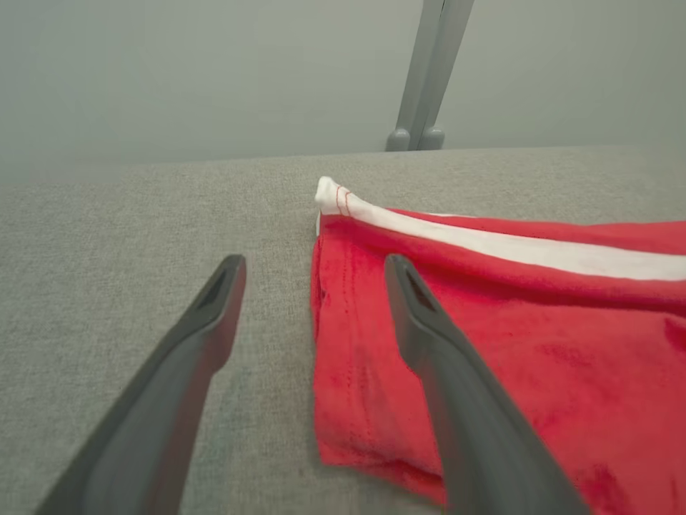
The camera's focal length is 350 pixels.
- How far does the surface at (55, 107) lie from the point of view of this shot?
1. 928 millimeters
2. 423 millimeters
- 2. 423 millimeters
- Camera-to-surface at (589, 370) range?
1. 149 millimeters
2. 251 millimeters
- 1. 149 millimeters
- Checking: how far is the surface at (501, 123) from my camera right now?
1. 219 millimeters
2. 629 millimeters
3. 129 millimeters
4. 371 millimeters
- 2. 629 millimeters
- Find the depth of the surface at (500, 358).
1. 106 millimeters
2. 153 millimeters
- 2. 153 millimeters
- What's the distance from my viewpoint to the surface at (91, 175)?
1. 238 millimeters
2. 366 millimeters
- 1. 238 millimeters
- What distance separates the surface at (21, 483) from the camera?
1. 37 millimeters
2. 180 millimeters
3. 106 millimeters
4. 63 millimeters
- 3. 106 millimeters
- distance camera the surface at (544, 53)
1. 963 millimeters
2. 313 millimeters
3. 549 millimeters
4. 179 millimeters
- 3. 549 millimeters
